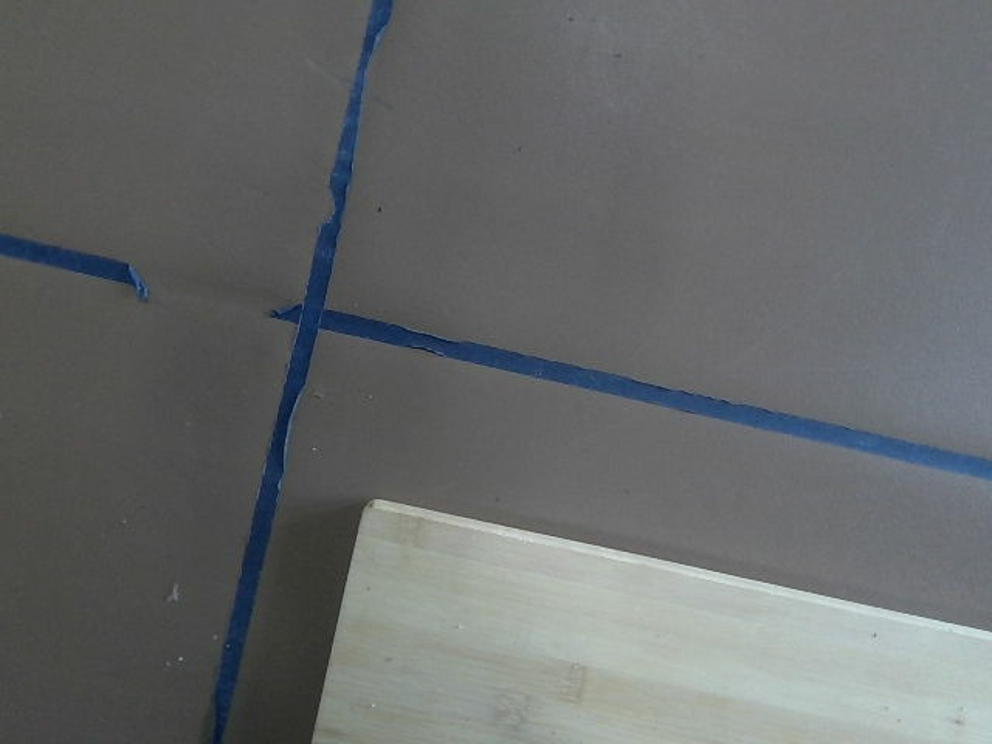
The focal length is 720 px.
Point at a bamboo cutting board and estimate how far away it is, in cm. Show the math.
Position in the image: (490, 634)
Edges: (340, 622), (940, 622)
Apparent span = 940 - 340 = 600 px
True span ≈ 29.4 cm
Depth = focal length · true span / apparent span = 720 · 29.4 / 600 = 35.3 cm
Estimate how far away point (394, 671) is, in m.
0.34
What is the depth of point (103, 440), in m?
0.35
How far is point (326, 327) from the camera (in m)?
0.35
